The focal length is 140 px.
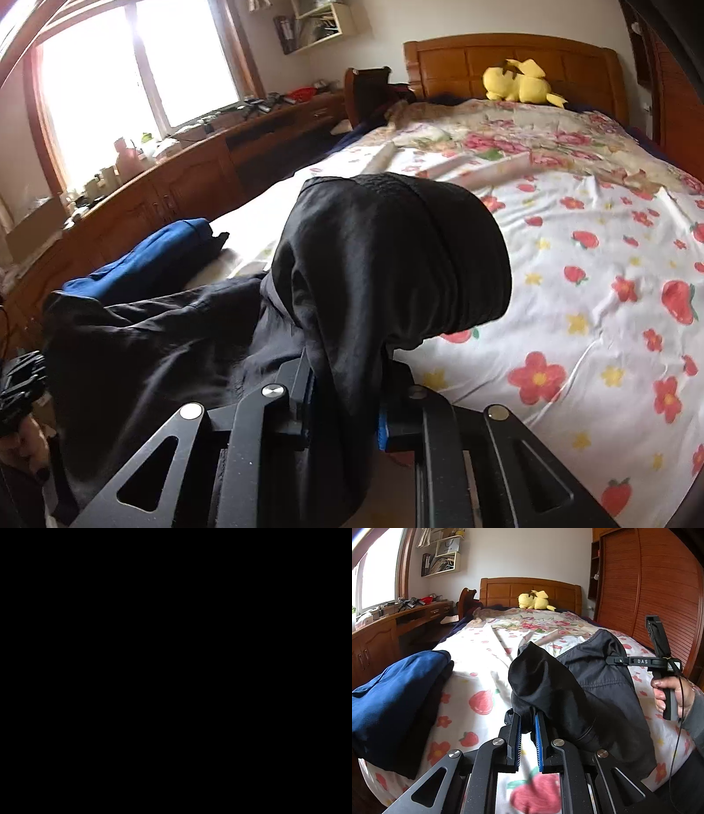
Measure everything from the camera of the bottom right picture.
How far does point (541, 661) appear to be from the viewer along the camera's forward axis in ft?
0.359

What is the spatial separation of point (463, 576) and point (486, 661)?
1839 mm

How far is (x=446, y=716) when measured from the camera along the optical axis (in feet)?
0.756

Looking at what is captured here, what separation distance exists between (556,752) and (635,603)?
62.93 inches

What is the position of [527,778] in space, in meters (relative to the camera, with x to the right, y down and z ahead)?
(0.000, 0.150, 0.160)

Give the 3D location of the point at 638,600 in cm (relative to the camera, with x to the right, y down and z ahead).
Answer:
(107.9, -70.8, 95.6)

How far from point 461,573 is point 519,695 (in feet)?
6.975

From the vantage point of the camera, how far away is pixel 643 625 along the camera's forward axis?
3.170 ft

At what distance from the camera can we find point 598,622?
69.73 inches

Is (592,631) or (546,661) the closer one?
(546,661)

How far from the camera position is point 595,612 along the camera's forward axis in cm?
182.7

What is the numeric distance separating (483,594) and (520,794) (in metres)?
1.957

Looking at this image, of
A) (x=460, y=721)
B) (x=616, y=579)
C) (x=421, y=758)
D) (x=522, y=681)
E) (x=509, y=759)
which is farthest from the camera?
(x=616, y=579)

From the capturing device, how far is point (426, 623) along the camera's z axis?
994 millimetres

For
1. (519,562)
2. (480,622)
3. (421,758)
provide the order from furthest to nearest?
(519,562)
(480,622)
(421,758)

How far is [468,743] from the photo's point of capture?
192mm

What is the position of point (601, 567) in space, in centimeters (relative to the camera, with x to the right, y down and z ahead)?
(106.5, -152.8, 146.6)

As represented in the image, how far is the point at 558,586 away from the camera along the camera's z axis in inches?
66.21

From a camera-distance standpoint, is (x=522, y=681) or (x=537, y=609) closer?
(x=522, y=681)

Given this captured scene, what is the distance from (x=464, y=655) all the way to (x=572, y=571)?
2016mm

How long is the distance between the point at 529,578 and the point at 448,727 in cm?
192.4

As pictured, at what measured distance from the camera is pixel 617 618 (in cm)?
135.8
